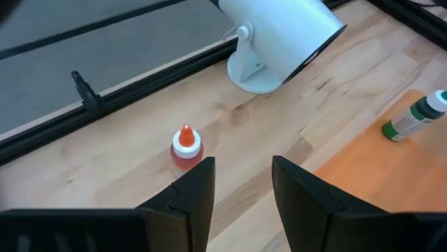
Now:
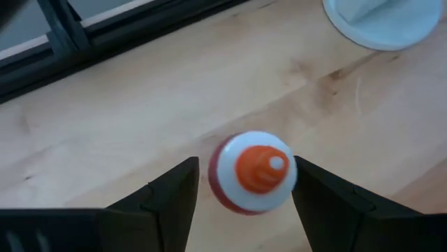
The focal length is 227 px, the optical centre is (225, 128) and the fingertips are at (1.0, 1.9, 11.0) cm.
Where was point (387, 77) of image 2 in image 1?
[265, 106]
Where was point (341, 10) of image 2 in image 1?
[235, 76]
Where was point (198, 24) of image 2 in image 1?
[163, 90]
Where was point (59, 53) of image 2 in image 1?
[90, 110]
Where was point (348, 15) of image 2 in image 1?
[238, 78]
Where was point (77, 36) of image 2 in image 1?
[98, 101]
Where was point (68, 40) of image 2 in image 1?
[94, 103]
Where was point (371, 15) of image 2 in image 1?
[251, 77]
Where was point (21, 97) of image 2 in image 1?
[63, 137]
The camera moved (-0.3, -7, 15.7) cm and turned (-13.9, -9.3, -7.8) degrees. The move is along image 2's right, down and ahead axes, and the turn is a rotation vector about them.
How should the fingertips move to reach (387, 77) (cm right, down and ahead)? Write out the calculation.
Same point in image 1: (265, 106)
Lens distortion: small
Without the rotation = (265, 106) rotated by (13.9, 9.3, 7.8) degrees = (315, 55)
Parallax in x = 315 - 387 = -72 px
Pixels from centre = 315 - 225 = 90 px
Depth = (focal length · move right - pixels from centre · move ahead) / parallax = (227 · (-0.3) - 90 · 15.7) / (-72) = (-68.1 - 1413) / (-72) = -1481.1 / (-72) = 20.6 cm
Right of the camera ≈ 15.0 cm
Down from the camera ≈ -4.7 cm
Offset = (right, down, depth) - fingertips = (15.0, -4.7, 20.6) - (1.0, 1.9, 11.0) = (14.0, -6.6, 9.6) cm
If I closed now, would that point be between the fingertips? no
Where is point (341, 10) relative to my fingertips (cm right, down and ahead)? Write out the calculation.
Same point in image 1: (235, 76)
Lens distortion: small
Without the rotation = (235, 76) rotated by (13.9, 9.3, 7.8) degrees = (287, 16)
Parallax in x = 287 - 341 = -54 px
Pixels from centre = 287 - 225 = 62 px
Depth = (focal length · move right - pixels from centre · move ahead) / parallax = (227 · (-0.3) - 62 · 15.7) / (-54) = (-68.1 - 973.4) / (-54) = -1041.5 / (-54) = 19.3 cm
Right of the camera ≈ 10.1 cm
Down from the camera ≈ -10.1 cm
Offset = (right, down, depth) - fingertips = (10.1, -10.1, 19.3) - (1.0, 1.9, 11.0) = (9.1, -12.0, 8.3) cm
If I closed now, would that point be between the fingertips? no
